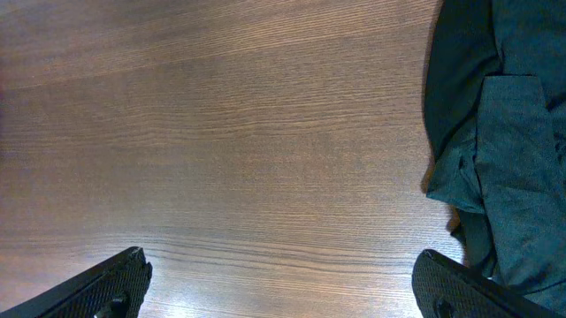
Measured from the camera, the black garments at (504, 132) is 27 centimeters away.
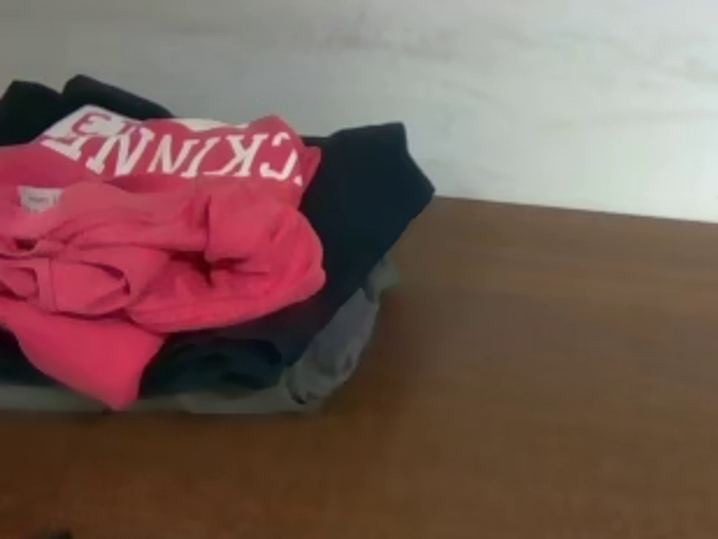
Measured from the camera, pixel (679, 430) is 35 centimeters away.
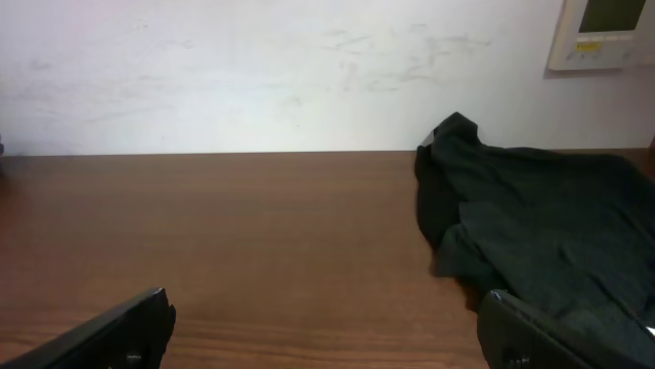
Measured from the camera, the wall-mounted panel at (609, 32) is 50 centimeters away.
